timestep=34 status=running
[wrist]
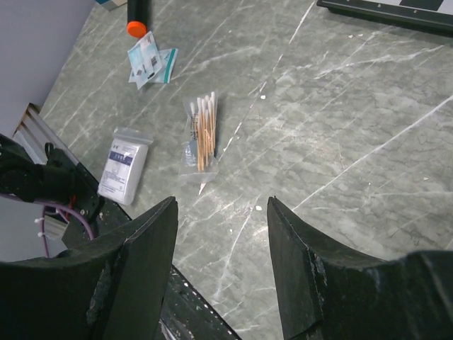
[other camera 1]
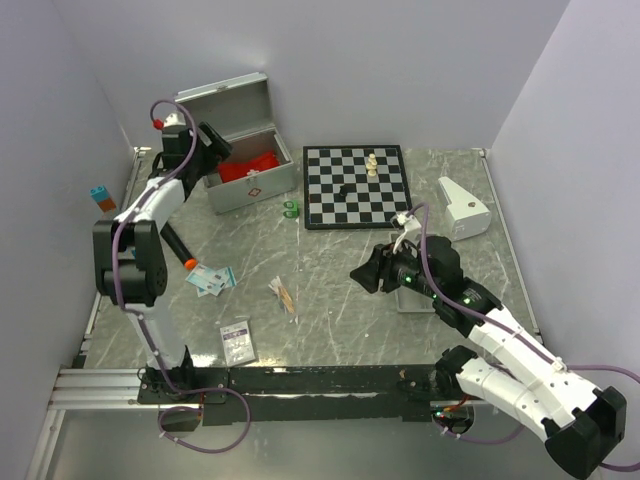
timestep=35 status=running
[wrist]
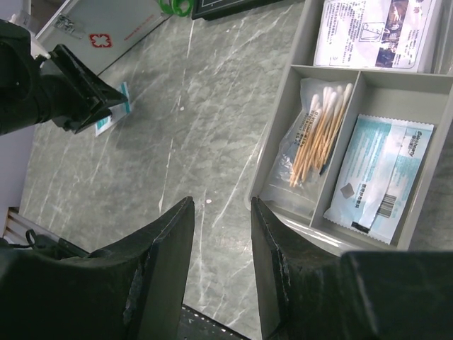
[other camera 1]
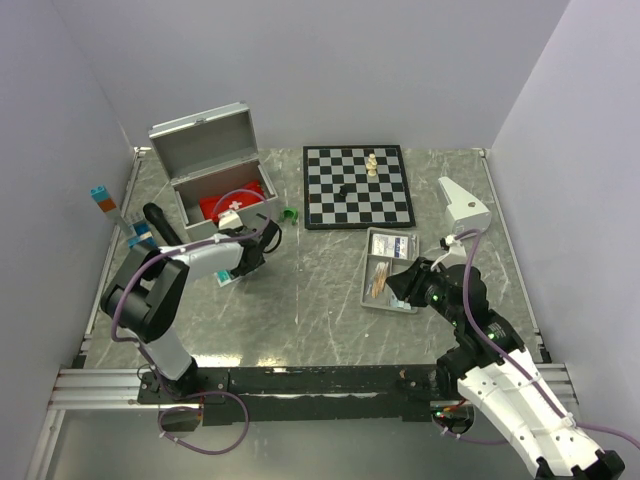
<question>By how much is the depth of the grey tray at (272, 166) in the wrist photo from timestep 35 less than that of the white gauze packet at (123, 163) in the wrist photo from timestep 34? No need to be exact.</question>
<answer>15 centimetres</answer>
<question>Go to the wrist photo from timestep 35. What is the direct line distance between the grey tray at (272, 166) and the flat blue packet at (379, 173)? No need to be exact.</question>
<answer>10 centimetres</answer>
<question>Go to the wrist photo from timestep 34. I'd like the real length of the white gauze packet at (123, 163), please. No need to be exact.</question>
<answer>12 centimetres</answer>
